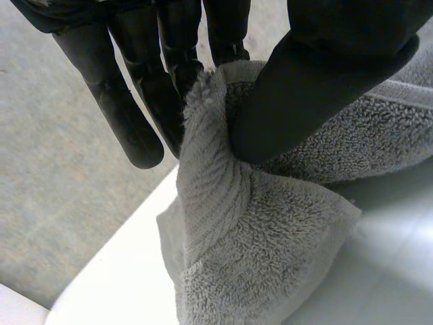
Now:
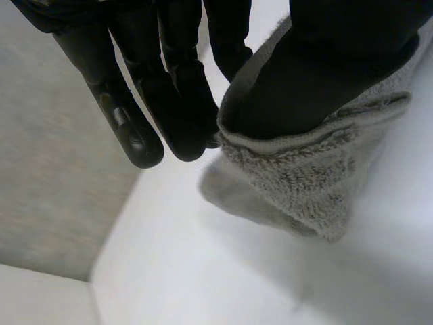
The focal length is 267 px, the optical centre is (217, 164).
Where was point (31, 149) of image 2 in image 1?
[33, 141]
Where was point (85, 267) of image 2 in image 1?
[53, 291]
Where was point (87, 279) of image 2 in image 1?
[49, 307]
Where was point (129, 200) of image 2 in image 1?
[125, 223]
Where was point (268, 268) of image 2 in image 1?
out of view
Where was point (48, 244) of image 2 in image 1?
[20, 251]
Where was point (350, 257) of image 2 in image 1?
out of view
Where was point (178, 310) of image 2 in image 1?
out of view
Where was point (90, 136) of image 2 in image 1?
[102, 141]
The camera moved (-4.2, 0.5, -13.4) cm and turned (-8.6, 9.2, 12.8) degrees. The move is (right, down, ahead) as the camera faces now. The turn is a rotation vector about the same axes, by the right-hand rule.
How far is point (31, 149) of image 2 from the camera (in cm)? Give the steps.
Same point in image 1: (33, 141)
Lens distortion: small
Corrected for the turn = (33, 141) rotated by (8.6, -9.2, -12.8) degrees = (-47, 148)
Shift in x = -47 − 31 = -78 px
Pixels from centre = -47 − 217 = -264 px
Depth = (focal length × move right − pixels from centre × move ahead) / shift = (267 × (-4.2) − (-264) × (-13.4)) / (-78) = (-1121.4 − 3537.6) / (-78) = -4659 / (-78) = 59.7 cm
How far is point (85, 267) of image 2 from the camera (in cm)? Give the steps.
Same point in image 1: (53, 291)
Lens distortion: small
Corrected for the turn = (53, 291) rotated by (8.6, -9.2, -12.8) degrees = (33, 294)
Shift in x = 33 − 85 = -52 px
Pixels from centre = 33 − 217 = -184 px
Depth = (focal length × move right − pixels from centre × move ahead) / shift = (267 × (-4.2) − (-184) × (-13.4)) / (-52) = (-1121.4 − 2465.6) / (-52) = -3587 / (-52) = 69.0 cm
